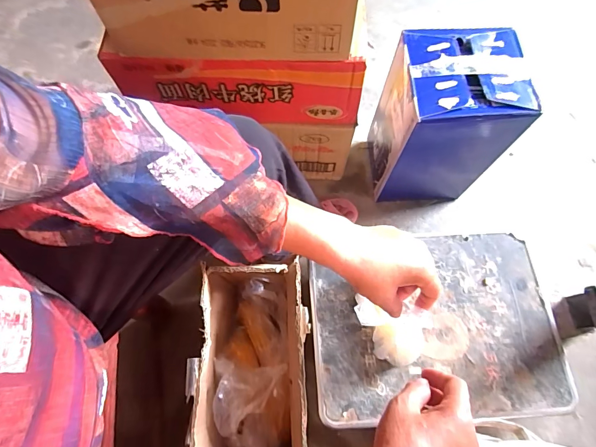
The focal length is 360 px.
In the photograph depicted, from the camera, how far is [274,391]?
1.688ft

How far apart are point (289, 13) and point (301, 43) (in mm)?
44

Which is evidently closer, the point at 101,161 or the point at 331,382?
the point at 101,161

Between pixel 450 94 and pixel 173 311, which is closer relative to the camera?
pixel 450 94

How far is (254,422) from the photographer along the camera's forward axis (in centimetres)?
55.6

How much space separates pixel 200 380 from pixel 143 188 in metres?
0.320

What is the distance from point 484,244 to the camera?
0.658m

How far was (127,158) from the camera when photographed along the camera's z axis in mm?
252

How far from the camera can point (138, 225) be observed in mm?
266

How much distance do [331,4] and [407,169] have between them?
0.368 metres

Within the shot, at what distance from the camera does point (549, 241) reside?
0.759 m

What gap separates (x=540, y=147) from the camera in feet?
2.691

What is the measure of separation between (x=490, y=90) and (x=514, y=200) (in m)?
0.372

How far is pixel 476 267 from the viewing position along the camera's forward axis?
64.4cm

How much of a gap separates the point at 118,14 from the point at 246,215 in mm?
356

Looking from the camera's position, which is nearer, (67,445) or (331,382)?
(67,445)

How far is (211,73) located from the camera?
1.740 ft

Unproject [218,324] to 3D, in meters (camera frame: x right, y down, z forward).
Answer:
(-0.134, 0.169, 0.596)

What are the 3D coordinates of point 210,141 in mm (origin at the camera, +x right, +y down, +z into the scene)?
(-71, -67, 291)

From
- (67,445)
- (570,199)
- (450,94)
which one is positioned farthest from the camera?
(570,199)

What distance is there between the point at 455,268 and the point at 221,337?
1.420ft

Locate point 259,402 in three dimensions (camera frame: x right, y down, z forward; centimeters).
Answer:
(-5.5, 25.4, 50.3)

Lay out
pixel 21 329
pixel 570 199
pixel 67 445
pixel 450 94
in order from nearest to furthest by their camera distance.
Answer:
pixel 21 329
pixel 67 445
pixel 450 94
pixel 570 199
